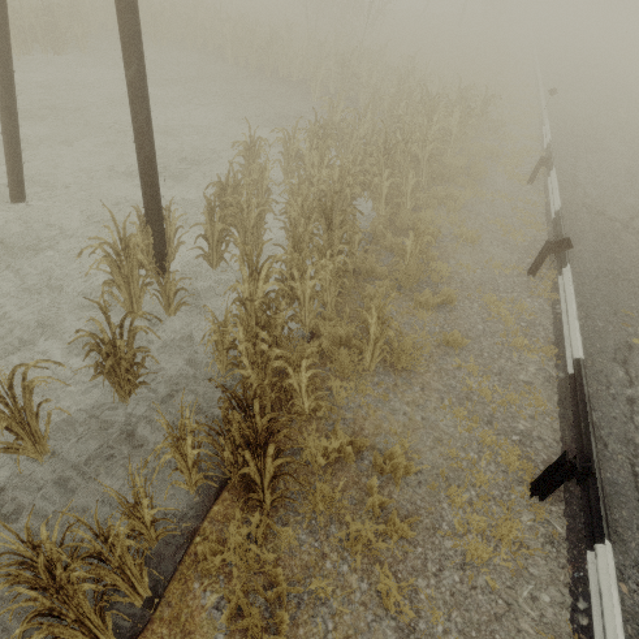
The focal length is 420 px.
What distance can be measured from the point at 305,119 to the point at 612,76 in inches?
996

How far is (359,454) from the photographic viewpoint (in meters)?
5.40

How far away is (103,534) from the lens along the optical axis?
11.9 ft

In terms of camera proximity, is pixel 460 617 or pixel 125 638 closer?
pixel 125 638

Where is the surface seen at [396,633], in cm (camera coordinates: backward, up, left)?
(-421, -292, -71)

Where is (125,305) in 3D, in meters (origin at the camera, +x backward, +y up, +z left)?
(-6.37, 0.24, 3.01)

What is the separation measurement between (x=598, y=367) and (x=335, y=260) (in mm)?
4568

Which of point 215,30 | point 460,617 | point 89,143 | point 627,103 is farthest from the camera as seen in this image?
point 627,103

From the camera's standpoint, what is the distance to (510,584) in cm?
467

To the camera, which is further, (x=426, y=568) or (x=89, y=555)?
(x=426, y=568)

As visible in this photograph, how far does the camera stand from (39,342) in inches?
242

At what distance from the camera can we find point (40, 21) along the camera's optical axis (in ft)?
46.3

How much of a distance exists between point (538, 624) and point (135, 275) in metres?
6.27

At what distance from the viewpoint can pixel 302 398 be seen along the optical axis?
18.1ft

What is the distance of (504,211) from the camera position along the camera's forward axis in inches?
427

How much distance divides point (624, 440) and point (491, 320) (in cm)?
255

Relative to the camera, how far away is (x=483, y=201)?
11100mm

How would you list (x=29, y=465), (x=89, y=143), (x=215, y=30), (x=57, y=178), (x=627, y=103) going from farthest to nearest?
(x=627, y=103) > (x=215, y=30) > (x=89, y=143) > (x=57, y=178) > (x=29, y=465)

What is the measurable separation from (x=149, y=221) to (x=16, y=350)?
8.82 ft

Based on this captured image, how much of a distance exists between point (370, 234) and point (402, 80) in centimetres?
817

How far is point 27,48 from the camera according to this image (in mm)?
14677

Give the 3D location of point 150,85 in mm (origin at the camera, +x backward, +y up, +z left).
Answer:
(-14429, 8637, 6230)
